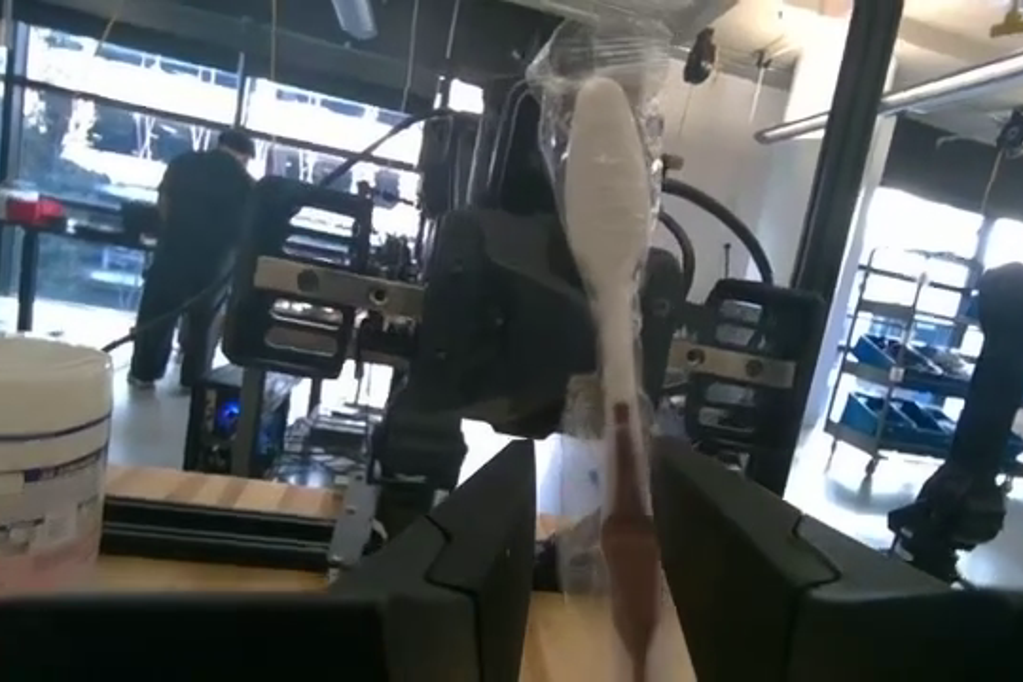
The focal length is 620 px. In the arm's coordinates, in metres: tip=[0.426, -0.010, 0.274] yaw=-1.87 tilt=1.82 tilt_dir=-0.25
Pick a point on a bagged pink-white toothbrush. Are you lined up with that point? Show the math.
Bagged pink-white toothbrush: pixel (609, 209)
Where the gripper would land if lowered straight down: (600, 453)
Offset right in the picture ≈ -0.007 m
Offset up in the picture ≈ 0.004 m
Picture right, in the arm's axes = (cos(yaw), sin(yaw)) = (cos(-1.87), sin(-1.87)) = (-0.295, -0.956)
Picture up, in the arm's axes = (-sin(yaw), cos(yaw)) = (0.956, -0.295)
Move = offset right * picture right + offset up * picture up = -0.007 * (-0.295, -0.956) + 0.004 * (0.956, -0.295) = (0.006, 0.006) m
New position = tip + move = (0.426, -0.010) + (0.006, 0.006) = (0.432, -0.004) m
Length of the move = sqrt(0.006^2 + 0.006^2) = 0.008 m
Lined up (within 0.02 m)? 0.008 < 0.02, so yes
